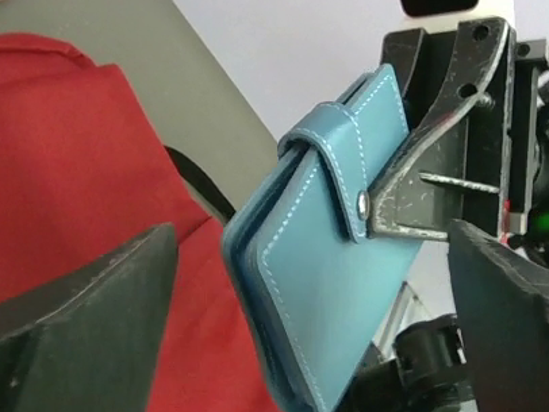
[INFO] the point at (x=491, y=11) to the point at (x=430, y=254) dist (centimetres): 64.4
[INFO] the point at (x=478, y=208) to the point at (x=469, y=106) dist (centimetres): 4.6
[INFO] the point at (x=33, y=299) to the point at (x=303, y=276) dist (centimetres): 7.5
[INFO] proximity winner the point at (x=430, y=254) vs the point at (x=491, y=11): point at (x=491, y=11)
[INFO] the point at (x=360, y=385) depth estimate (centimetres): 58.5
[INFO] the point at (x=303, y=276) depth (centimetres): 15.1
[INFO] depth of the point at (x=33, y=299) (centimetres): 9.5
[INFO] the point at (x=469, y=106) camera depth (centimetres): 20.7
